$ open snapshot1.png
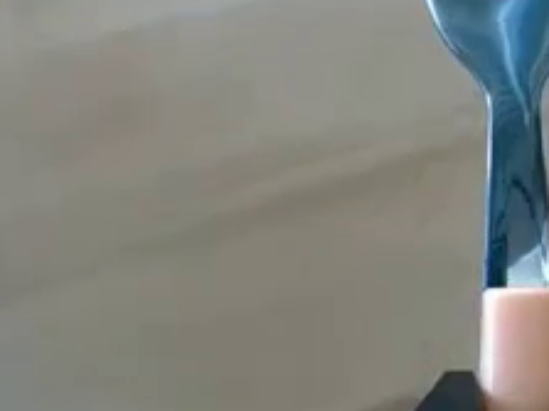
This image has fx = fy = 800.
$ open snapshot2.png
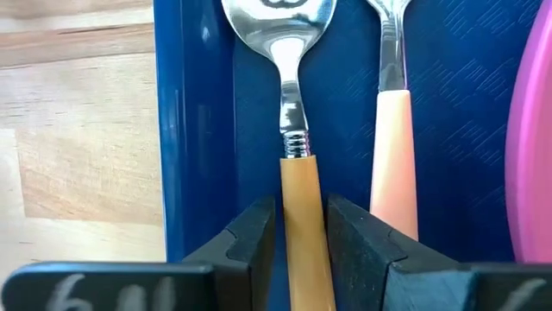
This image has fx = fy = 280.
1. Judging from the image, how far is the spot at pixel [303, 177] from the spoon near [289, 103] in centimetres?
2.7
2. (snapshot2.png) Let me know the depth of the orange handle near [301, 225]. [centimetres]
9.5
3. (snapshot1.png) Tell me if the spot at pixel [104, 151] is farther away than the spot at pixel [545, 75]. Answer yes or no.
Yes.
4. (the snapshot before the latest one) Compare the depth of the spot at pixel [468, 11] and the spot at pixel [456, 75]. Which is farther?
spot at pixel [456, 75]
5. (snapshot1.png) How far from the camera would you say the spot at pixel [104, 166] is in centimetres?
26.2
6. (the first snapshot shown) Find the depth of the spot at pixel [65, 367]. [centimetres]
25.2
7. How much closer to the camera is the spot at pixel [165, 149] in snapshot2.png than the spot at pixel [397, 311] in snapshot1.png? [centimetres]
15.1
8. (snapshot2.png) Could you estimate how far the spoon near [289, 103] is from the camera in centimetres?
10.0
